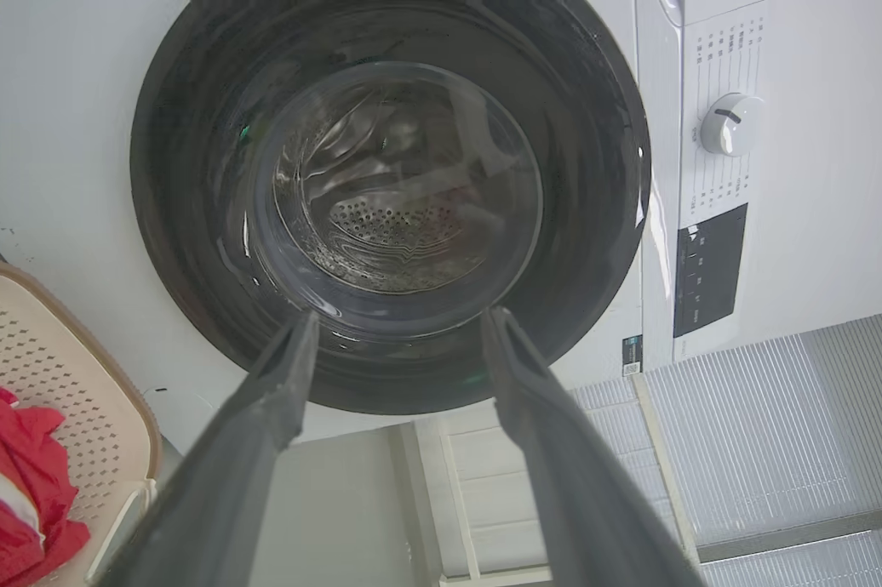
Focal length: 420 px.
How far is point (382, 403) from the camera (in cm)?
52.7
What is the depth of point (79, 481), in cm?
45.5
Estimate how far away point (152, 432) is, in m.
0.48
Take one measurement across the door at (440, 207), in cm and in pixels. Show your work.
Real size: about 48.1 cm
Edge pixels: (135, 207), (646, 207)
Size in pixels = 646 - 135 = 511 px
